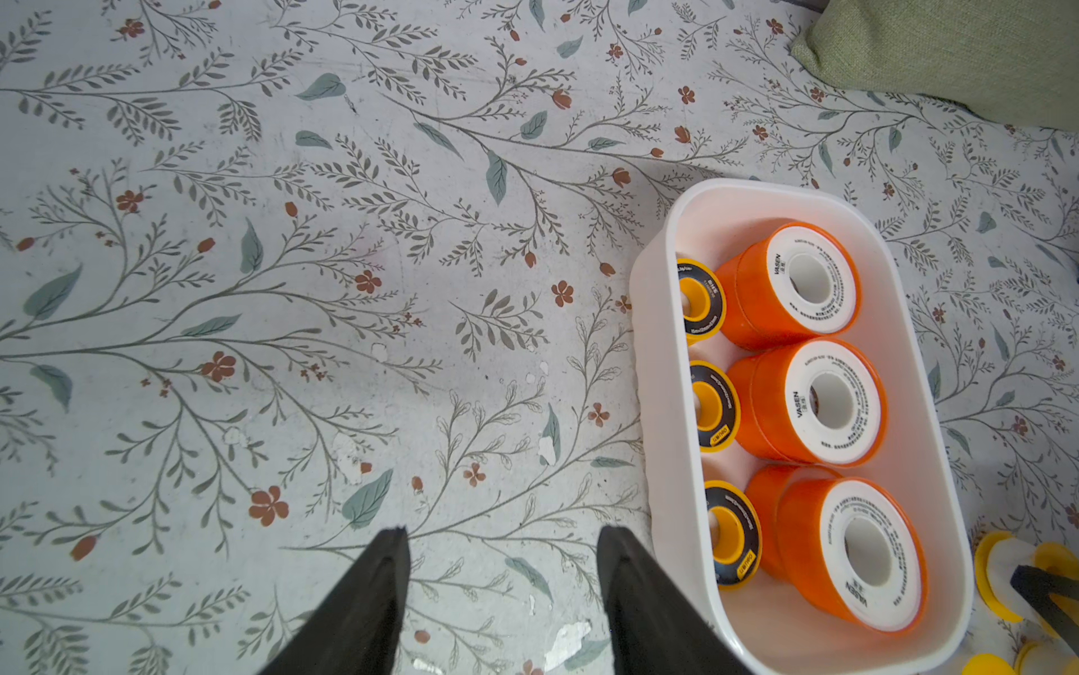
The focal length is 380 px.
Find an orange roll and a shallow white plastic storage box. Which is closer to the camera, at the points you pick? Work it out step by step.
Orange roll: at (852, 556), depth ≈ 22.0 cm
Shallow white plastic storage box: at (784, 638), depth ≈ 19.8 cm
Compare the depths: 19.8 < 22.0
Closer to the camera: shallow white plastic storage box
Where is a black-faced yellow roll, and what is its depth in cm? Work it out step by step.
Location: (702, 291)
Edge pixels: (698, 262), (708, 337)
Span in pixels = √((708 - 698)² + (337 - 262)²) = 76 px
True span ≈ 5.0 cm
Distance from the camera = focal length × true span / span in pixels = 380 × 5.0 / 76 = 25.0 cm
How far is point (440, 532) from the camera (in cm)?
20.9
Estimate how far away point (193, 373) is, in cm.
20.3
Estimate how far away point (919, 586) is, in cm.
20.6
